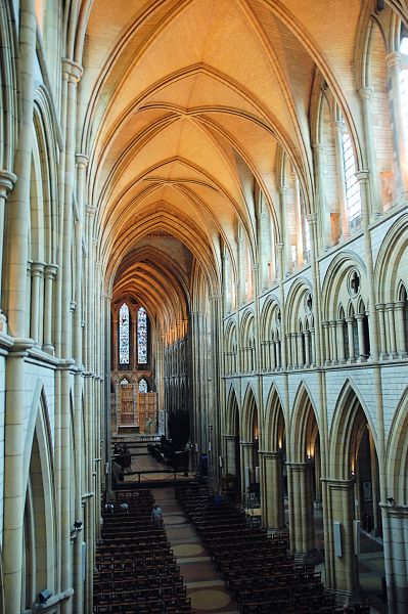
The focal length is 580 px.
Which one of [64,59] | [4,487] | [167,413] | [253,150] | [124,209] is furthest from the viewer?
[167,413]

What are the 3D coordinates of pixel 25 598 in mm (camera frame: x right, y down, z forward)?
(-2599, 4225, 8406)

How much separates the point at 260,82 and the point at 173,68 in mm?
3253

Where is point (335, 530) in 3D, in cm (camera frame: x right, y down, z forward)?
(430, 729, 1889)

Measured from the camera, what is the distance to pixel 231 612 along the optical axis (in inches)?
682

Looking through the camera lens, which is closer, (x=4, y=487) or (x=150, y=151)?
(x=4, y=487)

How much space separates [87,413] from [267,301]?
11829mm

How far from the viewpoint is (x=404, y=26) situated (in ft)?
52.1

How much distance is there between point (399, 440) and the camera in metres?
15.5

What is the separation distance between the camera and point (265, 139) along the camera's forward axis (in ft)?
84.1

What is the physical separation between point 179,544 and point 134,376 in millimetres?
44231

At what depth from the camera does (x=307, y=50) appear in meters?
18.2

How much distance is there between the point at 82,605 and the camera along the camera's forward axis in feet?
43.5

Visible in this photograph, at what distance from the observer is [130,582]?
18062mm

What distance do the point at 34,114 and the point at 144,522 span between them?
22428 mm

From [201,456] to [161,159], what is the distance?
2169 cm

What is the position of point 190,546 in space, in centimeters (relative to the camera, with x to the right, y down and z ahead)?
(-58, 1043, 2517)

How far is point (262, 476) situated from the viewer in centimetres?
2691

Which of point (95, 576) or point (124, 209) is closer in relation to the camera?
point (95, 576)

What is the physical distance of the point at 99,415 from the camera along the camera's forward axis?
1185 inches

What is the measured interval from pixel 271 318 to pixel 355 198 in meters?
9.05

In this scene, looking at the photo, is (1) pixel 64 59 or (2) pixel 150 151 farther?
(2) pixel 150 151

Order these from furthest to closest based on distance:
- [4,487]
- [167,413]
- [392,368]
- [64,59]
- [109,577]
1. [167,413]
2. [109,577]
3. [392,368]
4. [64,59]
5. [4,487]
